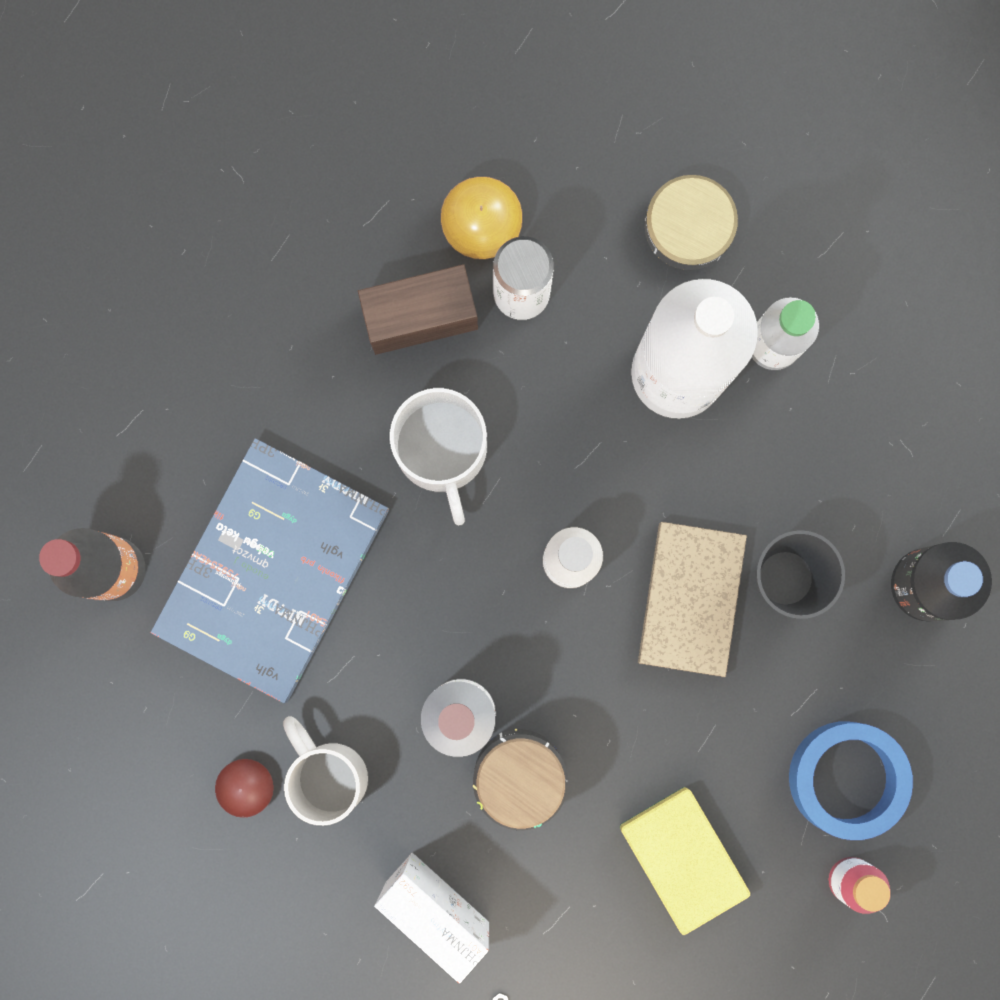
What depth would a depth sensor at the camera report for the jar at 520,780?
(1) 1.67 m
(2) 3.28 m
(1)
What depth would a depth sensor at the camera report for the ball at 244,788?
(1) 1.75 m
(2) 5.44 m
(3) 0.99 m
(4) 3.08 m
(1)
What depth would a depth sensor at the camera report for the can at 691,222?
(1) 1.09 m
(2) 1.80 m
(2)
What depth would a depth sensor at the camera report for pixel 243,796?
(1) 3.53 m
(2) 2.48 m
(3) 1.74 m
(3)
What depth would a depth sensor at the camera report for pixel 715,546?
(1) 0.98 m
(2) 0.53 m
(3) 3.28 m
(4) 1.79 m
(4)
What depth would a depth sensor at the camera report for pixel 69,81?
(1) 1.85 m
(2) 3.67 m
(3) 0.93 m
(1)
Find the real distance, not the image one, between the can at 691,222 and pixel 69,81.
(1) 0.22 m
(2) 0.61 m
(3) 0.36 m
(2)
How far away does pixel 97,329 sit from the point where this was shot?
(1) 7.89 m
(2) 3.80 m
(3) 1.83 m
(3)
